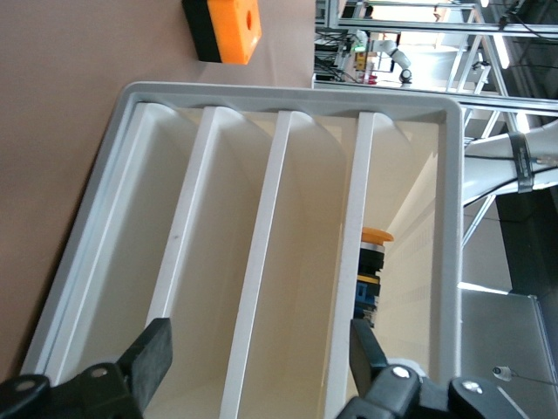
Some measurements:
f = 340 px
[INFO] d(point (363,299), the drawer fronts at (261,253)) (centimetres): 9
[INFO] nearest pick (point (116,42), the drawer fronts at (261,253)): drawer fronts at (261,253)
[INFO] point (417,285) distance from lens (centimetres): 26
[INFO] distance from camera to point (350,99) (centimetres): 27
[INFO] point (112,349) range from camera (centimetres): 28
[INFO] point (47,194) depth (from camera) (centimetres): 25
[INFO] front-most of point (166,109), point (363,299): point (363,299)
